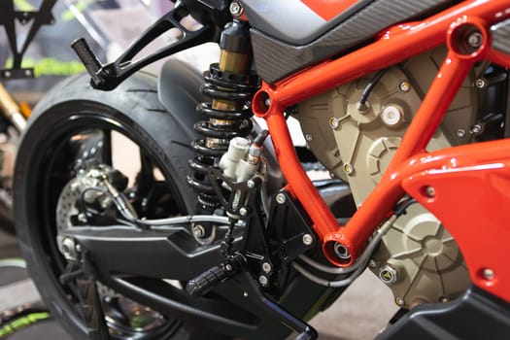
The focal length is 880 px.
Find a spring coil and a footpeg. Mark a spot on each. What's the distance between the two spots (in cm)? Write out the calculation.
Spring coil: at (220, 124), depth: about 125.7 cm
Footpeg: at (212, 277), depth: about 122.5 cm
Gap across the image: about 21.5 cm
Depth gap = 125.7 - 122.5 = 3.2 cm
Straight-line distance = sqrt(gap across the image^2 + depth gap^2) = sqrt(21.5^2 + 3.2^2) = 21.7 cm
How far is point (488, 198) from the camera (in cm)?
98.5
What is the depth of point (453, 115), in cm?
106.4
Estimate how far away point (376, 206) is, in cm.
107.4
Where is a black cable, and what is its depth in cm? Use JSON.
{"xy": [370, 88], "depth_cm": 108.9}
